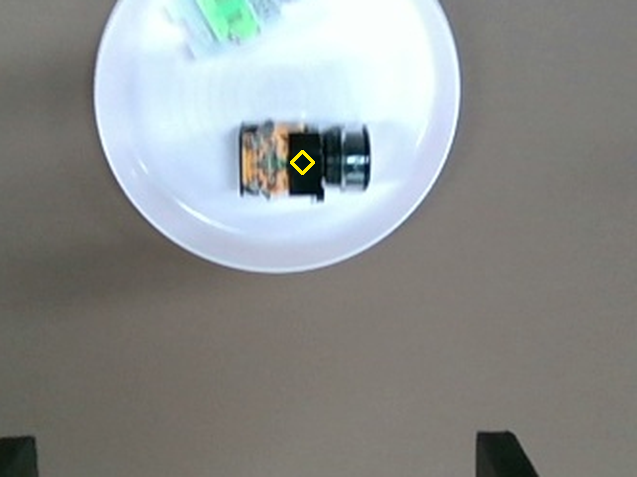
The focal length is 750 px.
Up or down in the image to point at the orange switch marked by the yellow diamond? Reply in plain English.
Nudge it up.

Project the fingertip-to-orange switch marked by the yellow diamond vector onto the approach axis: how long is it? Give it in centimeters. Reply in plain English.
Something like 21.4cm.

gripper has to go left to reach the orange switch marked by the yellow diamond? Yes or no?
No.

